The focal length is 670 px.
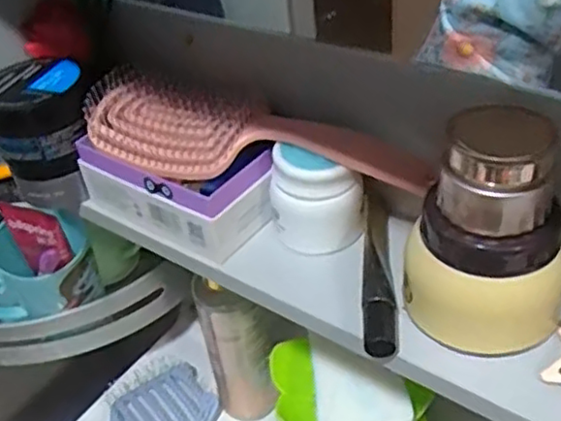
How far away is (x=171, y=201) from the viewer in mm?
403

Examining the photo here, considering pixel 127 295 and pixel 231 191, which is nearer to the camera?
pixel 231 191

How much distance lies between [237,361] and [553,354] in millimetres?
298

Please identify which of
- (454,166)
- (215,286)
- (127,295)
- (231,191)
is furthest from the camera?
(127,295)

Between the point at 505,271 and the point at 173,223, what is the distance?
0.642 ft

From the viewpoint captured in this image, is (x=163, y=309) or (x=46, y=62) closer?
(x=46, y=62)

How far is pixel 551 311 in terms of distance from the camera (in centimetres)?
33.4

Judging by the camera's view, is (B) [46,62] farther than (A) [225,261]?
Yes

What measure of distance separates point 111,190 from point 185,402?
0.282 meters

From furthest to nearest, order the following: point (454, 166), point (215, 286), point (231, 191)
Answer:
point (215, 286) → point (231, 191) → point (454, 166)

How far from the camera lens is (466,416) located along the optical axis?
595mm

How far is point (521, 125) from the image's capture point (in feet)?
0.967

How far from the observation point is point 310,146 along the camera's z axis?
0.394 metres

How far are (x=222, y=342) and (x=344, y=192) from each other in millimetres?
223

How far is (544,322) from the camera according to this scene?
1.099 ft

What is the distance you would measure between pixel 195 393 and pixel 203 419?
32 mm

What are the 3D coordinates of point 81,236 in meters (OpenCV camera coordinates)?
(-0.163, 0.021, 0.545)

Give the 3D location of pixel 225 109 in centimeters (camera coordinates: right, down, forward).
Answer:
(-3.5, -6.4, 42.5)

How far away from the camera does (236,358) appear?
569 millimetres

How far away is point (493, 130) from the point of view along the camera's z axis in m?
0.299

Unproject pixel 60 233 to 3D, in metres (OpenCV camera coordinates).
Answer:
(-0.172, 0.018, 0.521)

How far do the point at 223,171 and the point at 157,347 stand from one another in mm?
349

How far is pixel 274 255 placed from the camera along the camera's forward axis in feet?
1.357
